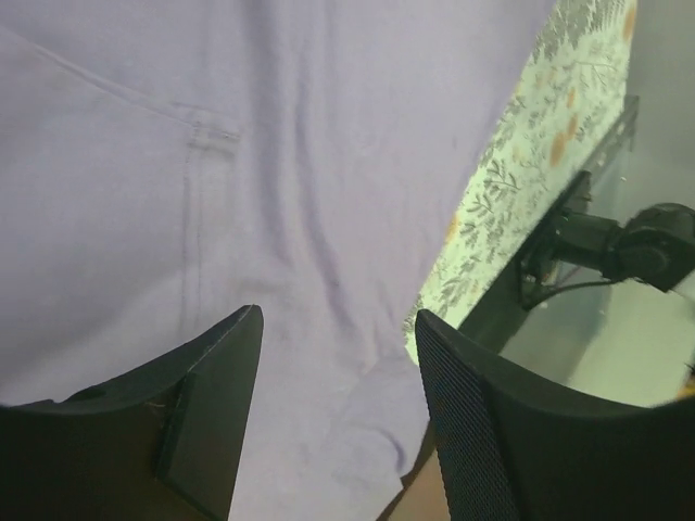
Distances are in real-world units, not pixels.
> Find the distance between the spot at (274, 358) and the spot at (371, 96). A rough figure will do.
0.16 m
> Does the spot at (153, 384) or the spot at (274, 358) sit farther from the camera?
The spot at (274, 358)
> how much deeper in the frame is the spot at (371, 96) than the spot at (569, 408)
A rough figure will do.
0.17 m
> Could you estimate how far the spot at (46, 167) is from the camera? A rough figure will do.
0.14 m
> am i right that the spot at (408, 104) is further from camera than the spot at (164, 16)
Yes
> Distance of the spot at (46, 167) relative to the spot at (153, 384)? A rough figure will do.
0.10 m
